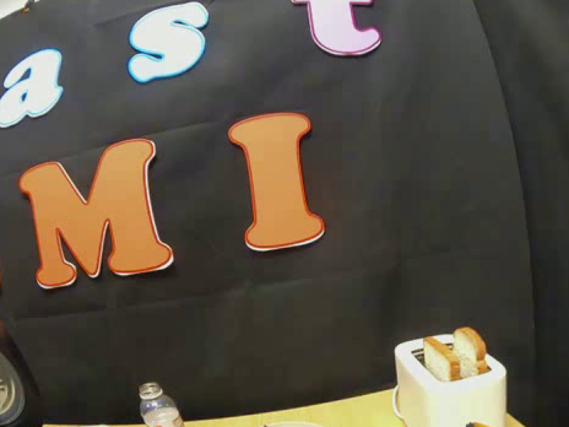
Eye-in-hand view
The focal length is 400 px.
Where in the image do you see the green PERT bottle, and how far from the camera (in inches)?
Green PERT bottle not visible

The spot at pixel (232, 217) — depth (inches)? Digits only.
31.3

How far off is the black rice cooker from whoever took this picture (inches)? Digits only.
No black rice cooker in view

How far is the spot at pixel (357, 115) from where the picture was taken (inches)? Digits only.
31.6

